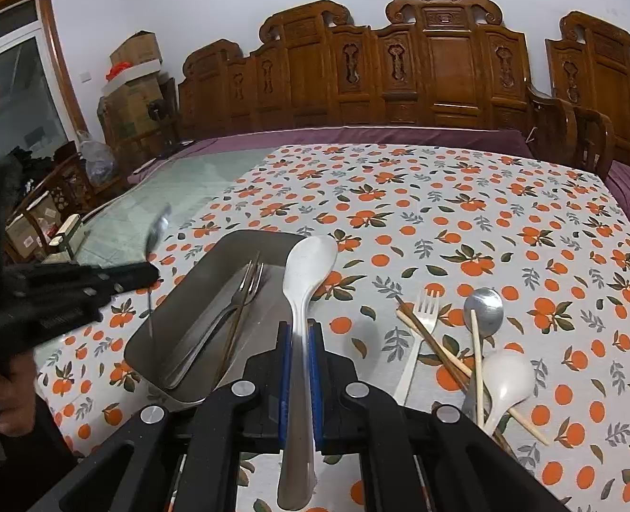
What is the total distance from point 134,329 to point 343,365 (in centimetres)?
33.7

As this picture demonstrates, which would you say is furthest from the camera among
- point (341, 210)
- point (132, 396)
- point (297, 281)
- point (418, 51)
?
point (418, 51)

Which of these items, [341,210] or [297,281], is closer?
[297,281]

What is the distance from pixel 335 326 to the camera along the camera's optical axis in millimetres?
279

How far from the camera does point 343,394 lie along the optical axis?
0.077 m

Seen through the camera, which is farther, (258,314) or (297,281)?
(258,314)

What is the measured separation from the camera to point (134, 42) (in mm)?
1398

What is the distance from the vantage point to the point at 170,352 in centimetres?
27.9

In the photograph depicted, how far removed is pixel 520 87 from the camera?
82.2cm

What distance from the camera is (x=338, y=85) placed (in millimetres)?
1221

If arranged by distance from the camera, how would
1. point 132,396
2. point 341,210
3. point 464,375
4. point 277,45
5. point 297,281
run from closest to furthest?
point 297,281, point 464,375, point 132,396, point 341,210, point 277,45

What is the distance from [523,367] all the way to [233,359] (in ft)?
0.861

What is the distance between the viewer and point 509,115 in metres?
0.899

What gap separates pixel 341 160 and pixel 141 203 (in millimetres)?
559

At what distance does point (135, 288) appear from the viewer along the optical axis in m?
0.182

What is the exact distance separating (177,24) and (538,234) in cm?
230.1

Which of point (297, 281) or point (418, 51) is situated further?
point (418, 51)

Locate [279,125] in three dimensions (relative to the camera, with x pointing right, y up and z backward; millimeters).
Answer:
(-183, 706, -1460)

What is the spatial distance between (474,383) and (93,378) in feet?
1.346

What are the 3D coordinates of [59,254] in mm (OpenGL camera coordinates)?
(-596, 6, -491)

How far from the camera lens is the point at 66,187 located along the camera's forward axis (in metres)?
0.950

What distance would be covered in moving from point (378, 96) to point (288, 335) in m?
1.323

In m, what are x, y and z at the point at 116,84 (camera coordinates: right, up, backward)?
(-1.353, 1.211, -1.416)
